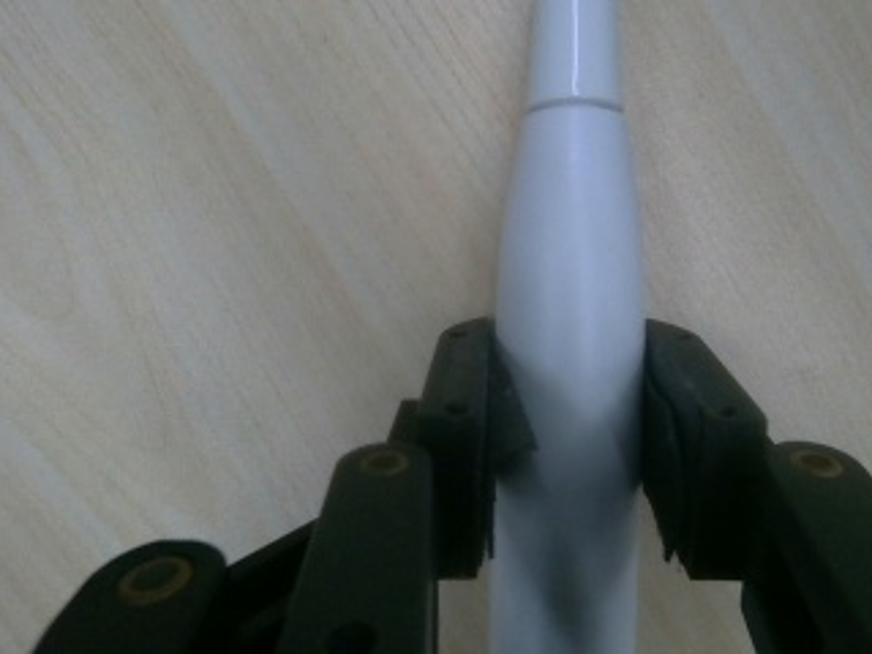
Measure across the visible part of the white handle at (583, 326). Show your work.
Physical size ≈ 2.2 cm
Edges: (496, 325), (643, 328)
Size in pixels = sqrt((643 - 496)^2 + (328 - 325)^2) = 147 px
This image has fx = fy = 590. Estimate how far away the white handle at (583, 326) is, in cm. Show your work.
Distance = focal length * physical size / size in pixels = 590 * 2.2 / 147 = 8.8 cm
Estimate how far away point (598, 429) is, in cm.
8.5
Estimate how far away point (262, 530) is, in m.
0.12
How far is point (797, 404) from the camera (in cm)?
11.5
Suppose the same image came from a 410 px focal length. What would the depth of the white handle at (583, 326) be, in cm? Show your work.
Distance = focal length * physical size / size in pixels = 410 * 2.2 / 147 = 6.1 cm
